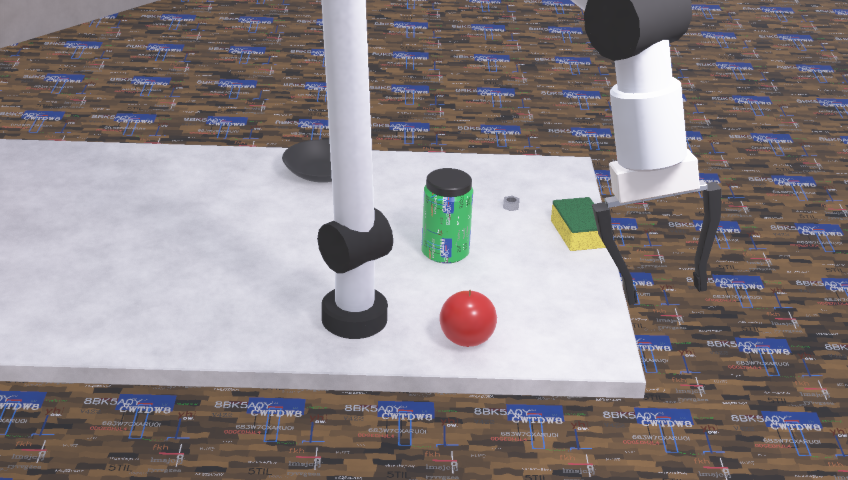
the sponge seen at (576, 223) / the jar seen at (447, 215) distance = 0.22 m
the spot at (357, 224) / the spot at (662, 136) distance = 0.58 m
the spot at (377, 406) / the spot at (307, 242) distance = 1.02 m
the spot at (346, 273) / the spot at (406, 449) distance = 1.15 m
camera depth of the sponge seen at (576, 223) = 2.06 m
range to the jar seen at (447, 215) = 1.96 m
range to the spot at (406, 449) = 2.87 m
